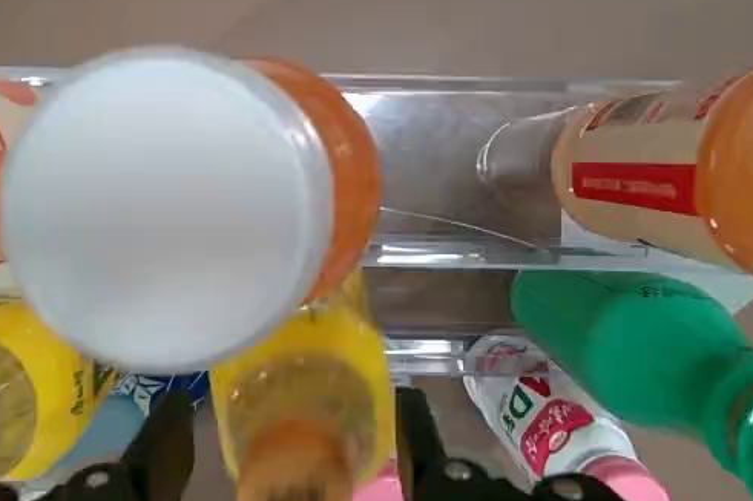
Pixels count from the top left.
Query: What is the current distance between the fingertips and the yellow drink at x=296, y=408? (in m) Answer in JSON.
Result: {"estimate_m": 0.013}
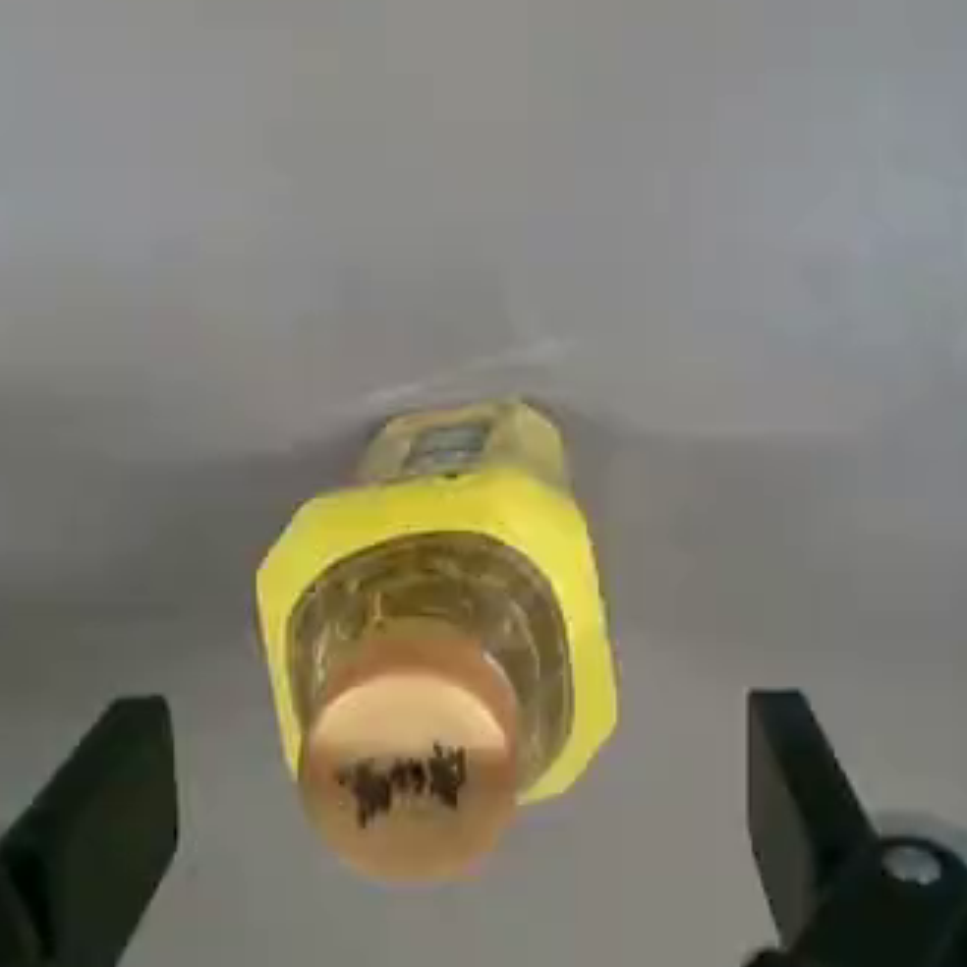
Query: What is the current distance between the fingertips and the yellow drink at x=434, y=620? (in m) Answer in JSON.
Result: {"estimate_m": 0.013}
